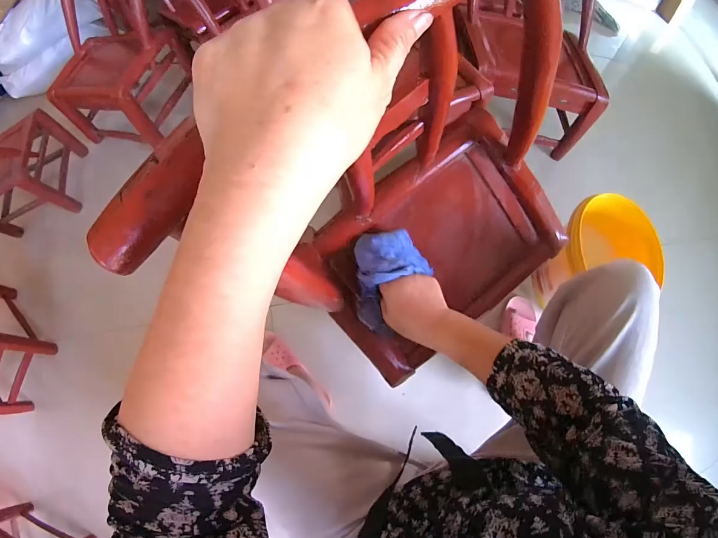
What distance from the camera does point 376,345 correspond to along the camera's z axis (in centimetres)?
54.6

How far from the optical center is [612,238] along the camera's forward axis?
2.054 ft

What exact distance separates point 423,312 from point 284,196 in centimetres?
33.0

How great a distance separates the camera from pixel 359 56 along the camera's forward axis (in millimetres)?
133

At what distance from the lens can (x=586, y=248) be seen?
0.632 meters

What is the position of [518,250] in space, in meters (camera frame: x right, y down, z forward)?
(0.250, -0.033, 0.546)

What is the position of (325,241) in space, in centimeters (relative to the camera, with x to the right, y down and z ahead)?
(-4.6, -3.7, 50.7)

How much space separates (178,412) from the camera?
0.447ft

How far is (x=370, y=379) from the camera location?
2.823 feet

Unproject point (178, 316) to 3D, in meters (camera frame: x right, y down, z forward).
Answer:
(-0.070, 0.018, 0.132)

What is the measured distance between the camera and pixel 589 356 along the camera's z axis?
0.399 meters

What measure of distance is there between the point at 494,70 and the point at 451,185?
1.230 feet

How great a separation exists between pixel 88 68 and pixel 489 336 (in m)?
1.266

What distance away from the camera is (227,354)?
0.464 ft

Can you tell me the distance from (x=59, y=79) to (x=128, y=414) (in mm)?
1180

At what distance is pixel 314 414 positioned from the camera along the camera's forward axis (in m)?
0.481

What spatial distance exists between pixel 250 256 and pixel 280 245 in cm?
1.4
